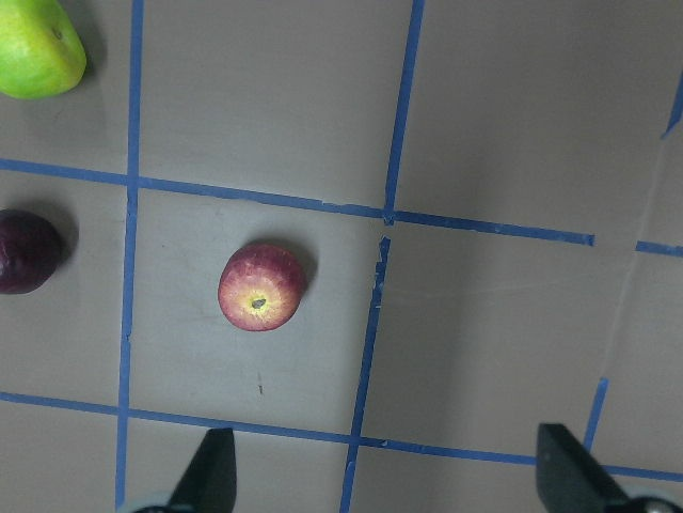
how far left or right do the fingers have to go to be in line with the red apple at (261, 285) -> That's 84 mm to the left.
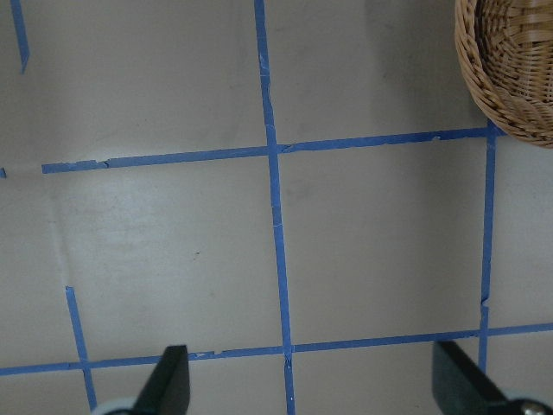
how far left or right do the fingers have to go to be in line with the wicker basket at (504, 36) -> That's 211 mm to the right.
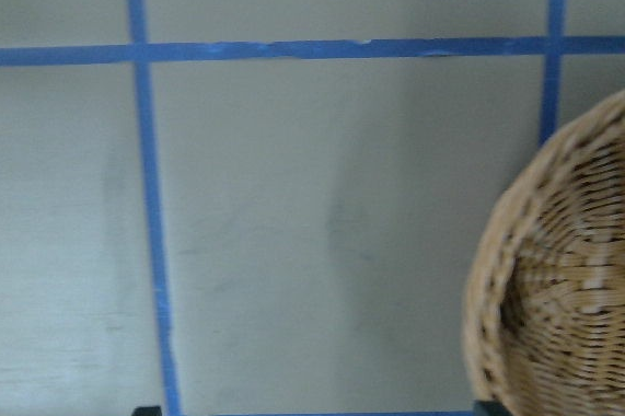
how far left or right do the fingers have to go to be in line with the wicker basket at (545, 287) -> That's 150 mm to the right.
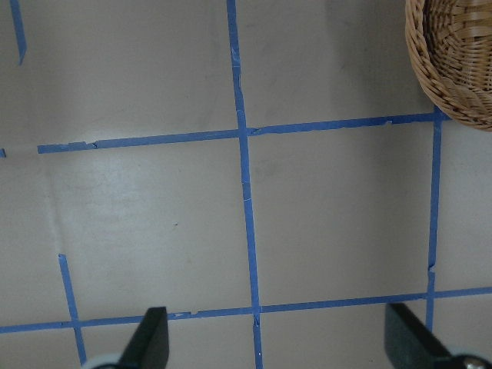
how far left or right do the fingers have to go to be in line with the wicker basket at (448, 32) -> That's 212 mm to the right.
